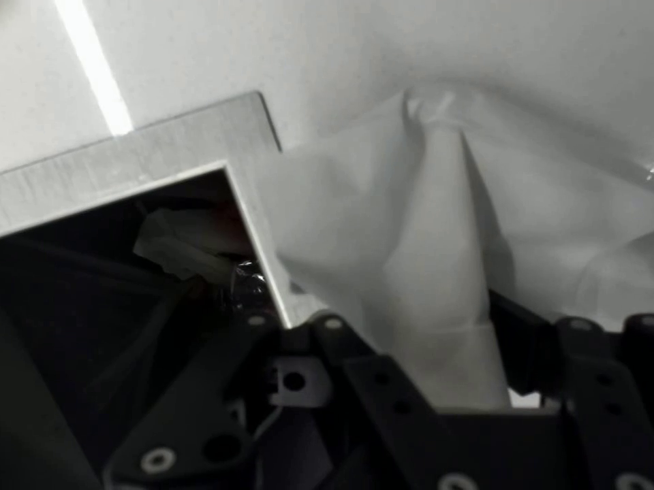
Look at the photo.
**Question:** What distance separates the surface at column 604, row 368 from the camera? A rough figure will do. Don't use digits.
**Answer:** ten centimetres

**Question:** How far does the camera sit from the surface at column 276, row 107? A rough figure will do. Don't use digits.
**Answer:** fifteen centimetres

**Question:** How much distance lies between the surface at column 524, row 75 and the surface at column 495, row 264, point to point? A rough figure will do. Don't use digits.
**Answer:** six centimetres

